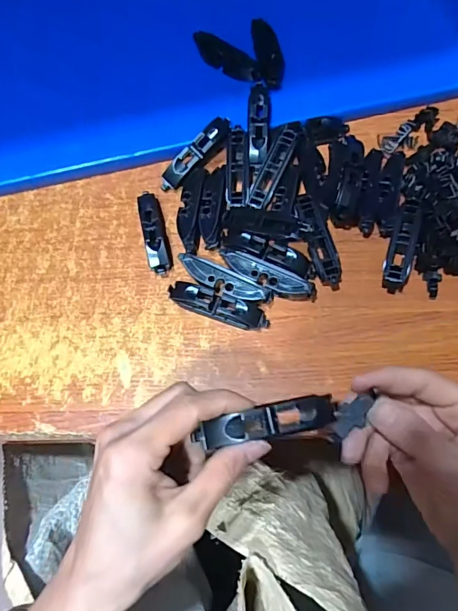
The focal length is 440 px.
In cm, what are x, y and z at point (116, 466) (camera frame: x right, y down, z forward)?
(-5.1, 7.3, 20.1)

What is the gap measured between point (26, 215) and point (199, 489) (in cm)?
29.9

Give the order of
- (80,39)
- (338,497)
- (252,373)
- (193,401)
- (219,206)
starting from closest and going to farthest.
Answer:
(193,401) < (252,373) < (219,206) < (80,39) < (338,497)

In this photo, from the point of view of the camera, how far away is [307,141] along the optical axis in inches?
15.49

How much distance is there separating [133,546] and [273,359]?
0.567 ft

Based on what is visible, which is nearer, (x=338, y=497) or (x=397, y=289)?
(x=397, y=289)

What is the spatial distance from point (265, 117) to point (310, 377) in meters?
0.227

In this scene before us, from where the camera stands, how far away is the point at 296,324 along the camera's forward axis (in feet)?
1.140

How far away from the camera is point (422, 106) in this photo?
0.405 metres

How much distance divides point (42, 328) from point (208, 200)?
17.2cm

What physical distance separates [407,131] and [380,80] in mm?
90

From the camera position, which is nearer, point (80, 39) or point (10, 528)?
point (10, 528)

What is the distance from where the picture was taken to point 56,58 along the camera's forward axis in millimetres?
522

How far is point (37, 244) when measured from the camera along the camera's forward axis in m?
0.384

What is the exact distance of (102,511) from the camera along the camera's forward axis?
201 mm

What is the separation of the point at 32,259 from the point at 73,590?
0.859ft

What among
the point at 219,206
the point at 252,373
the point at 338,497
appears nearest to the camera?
the point at 252,373

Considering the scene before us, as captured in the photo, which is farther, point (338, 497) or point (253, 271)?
point (338, 497)

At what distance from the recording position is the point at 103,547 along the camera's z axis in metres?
0.200

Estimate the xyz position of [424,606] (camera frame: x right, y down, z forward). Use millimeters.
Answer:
(166, 255, 372)

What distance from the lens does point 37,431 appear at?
32.4 cm

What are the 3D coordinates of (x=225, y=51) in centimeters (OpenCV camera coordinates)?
(-0.3, -23.7, 41.1)

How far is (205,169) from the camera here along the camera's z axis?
388 millimetres
